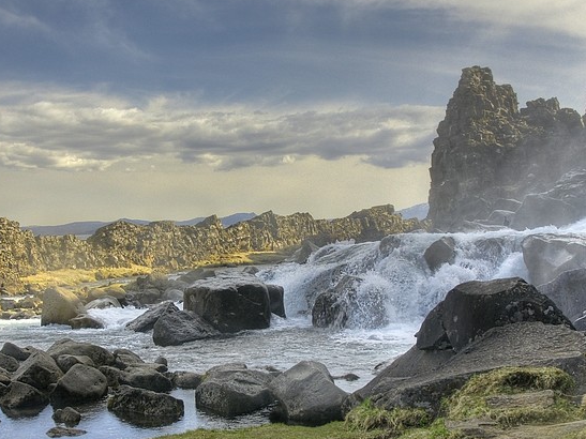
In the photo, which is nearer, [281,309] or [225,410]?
[225,410]

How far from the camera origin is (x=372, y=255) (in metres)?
54.3

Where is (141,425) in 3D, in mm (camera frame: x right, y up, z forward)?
(-4135, -5633, 19722)

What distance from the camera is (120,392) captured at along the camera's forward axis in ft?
72.9

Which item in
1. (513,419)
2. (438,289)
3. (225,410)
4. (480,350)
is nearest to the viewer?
(513,419)

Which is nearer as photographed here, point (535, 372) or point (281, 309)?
point (535, 372)

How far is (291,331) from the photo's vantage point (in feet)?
138

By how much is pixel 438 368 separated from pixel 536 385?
3367 millimetres

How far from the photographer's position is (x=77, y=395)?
23.3 m

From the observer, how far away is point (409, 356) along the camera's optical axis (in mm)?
20426

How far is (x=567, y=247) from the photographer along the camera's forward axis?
3890cm

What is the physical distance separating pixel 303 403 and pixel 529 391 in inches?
242

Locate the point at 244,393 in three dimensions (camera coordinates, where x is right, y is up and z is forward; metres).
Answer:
(-1.38, -4.96, 20.66)

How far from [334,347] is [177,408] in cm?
1463

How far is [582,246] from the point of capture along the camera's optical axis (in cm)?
3804

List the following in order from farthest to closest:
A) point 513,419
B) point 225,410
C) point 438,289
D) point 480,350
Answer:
point 438,289
point 225,410
point 480,350
point 513,419

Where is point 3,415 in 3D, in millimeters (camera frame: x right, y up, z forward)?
(-8646, -5870, 21394)

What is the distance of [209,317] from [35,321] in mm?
18492

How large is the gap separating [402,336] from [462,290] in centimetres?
1750

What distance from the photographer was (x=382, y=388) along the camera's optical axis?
16.9 meters

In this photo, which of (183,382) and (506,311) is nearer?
(506,311)

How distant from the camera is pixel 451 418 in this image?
548 inches

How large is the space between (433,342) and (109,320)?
117 ft
